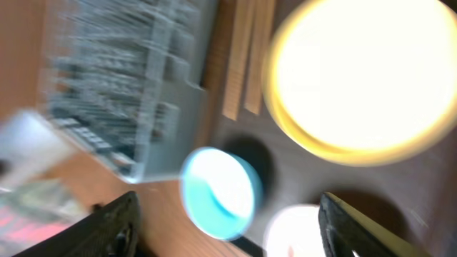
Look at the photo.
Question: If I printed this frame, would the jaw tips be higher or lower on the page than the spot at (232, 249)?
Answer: higher

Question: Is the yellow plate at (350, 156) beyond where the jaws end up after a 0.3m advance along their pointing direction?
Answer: no

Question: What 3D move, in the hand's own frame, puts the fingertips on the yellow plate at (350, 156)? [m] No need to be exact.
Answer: right: 0.13m, down: 0.06m, forward: 0.15m

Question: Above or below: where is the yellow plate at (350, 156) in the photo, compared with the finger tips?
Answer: above

